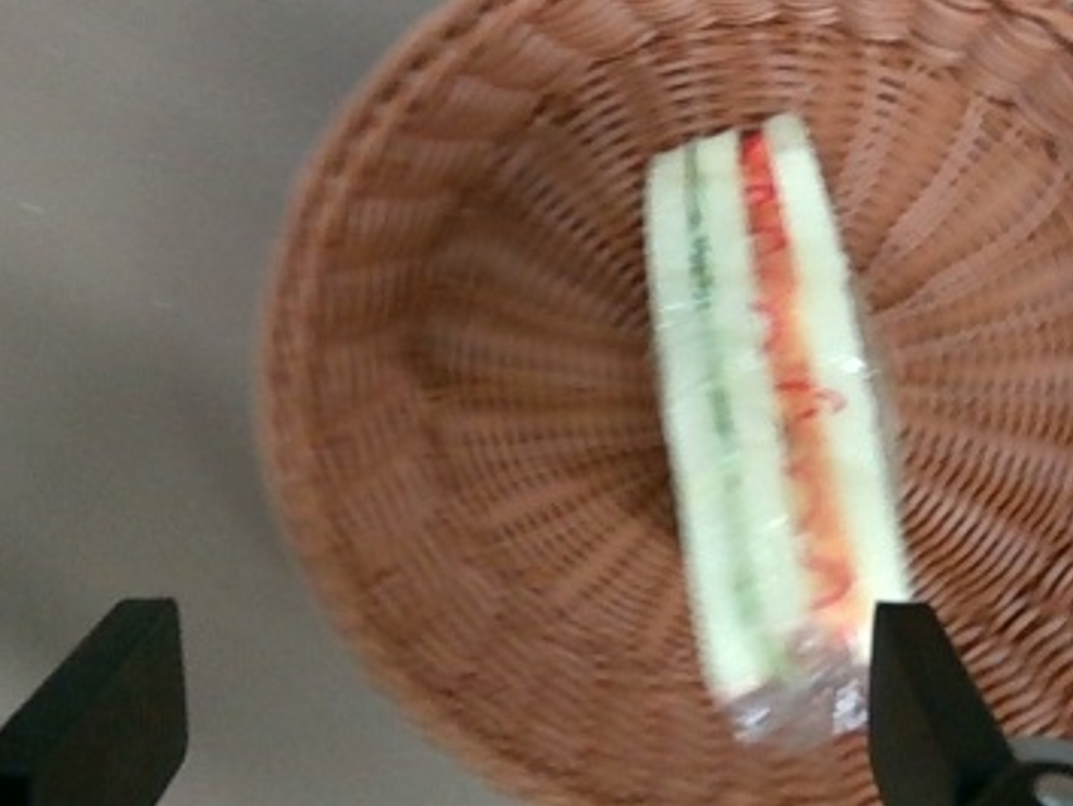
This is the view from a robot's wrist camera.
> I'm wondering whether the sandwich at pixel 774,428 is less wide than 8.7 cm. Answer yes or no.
Yes.
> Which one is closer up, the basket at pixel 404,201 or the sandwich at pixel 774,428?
That would be the sandwich.
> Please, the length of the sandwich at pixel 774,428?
I'd guess 15.8 cm.
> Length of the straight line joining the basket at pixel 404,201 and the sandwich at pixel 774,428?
13.2 cm or so.
